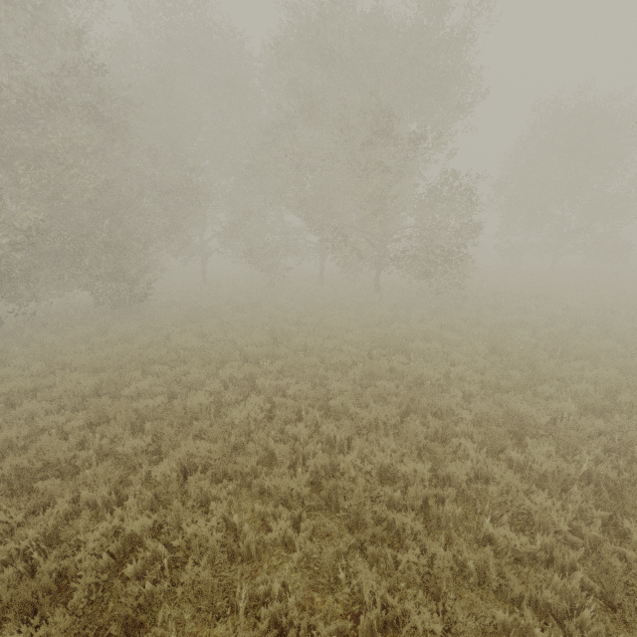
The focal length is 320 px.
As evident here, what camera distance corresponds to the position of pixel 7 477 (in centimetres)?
521

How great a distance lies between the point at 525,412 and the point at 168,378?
8.44 metres

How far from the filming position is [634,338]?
33.6 ft

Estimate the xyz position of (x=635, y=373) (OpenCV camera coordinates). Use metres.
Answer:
(8.23, 1.43, 8.27)

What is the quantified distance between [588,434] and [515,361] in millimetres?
3040

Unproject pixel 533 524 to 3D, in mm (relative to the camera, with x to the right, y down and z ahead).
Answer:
(3060, 2919, 4523)

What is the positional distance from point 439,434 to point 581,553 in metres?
2.57

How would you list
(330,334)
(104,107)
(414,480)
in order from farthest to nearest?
(104,107) > (330,334) > (414,480)

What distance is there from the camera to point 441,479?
203 inches

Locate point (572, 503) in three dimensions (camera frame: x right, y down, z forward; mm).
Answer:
(3630, 2636, 4547)

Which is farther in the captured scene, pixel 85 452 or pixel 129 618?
pixel 85 452

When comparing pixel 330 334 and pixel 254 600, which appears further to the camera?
pixel 330 334

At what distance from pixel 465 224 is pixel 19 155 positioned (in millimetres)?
19233

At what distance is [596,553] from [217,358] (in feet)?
28.4

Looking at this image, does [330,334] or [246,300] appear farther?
[246,300]

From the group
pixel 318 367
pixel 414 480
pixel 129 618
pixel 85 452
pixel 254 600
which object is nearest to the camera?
pixel 129 618

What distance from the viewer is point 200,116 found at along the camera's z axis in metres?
19.9

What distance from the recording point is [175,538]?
14.0 ft

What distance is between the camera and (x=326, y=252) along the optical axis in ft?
85.7

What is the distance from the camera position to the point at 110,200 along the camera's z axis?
1541 centimetres

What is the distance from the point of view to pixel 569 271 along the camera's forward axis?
25.3 meters

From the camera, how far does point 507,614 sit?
3.28m

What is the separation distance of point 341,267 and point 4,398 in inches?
695
